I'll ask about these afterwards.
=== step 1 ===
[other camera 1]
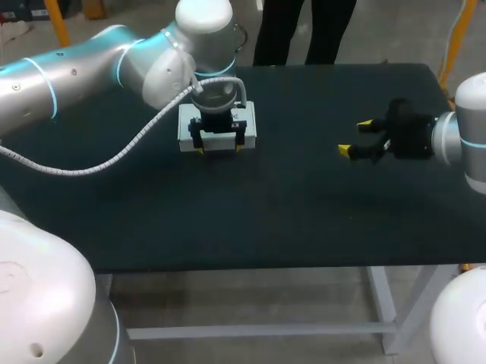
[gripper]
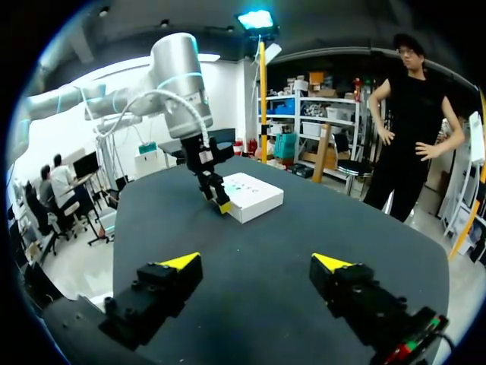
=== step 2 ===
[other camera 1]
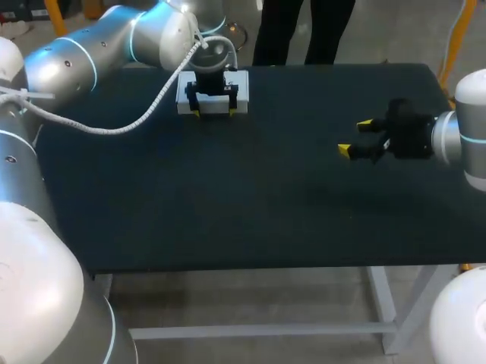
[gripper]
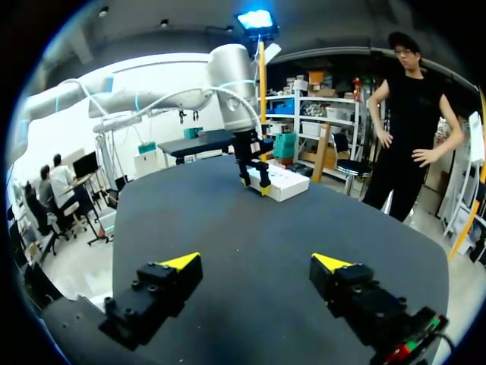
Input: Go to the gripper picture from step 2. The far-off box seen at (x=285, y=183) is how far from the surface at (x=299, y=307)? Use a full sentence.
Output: The segment joining the surface at (x=299, y=307) and the far-off box seen at (x=285, y=183) has a length of 0.35m.
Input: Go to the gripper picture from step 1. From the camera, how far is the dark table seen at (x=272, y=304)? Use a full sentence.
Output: From where the picture was taken, the dark table seen at (x=272, y=304) is about 0.20m away.
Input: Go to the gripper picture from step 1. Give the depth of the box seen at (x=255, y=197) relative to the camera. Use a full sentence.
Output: Seen from the camera, the box seen at (x=255, y=197) lies at a depth of 0.40m.
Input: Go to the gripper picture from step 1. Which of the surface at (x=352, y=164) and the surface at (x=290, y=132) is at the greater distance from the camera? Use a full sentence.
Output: Between the surface at (x=290, y=132) and the surface at (x=352, y=164), the one that lies farther from the camera is the surface at (x=290, y=132).
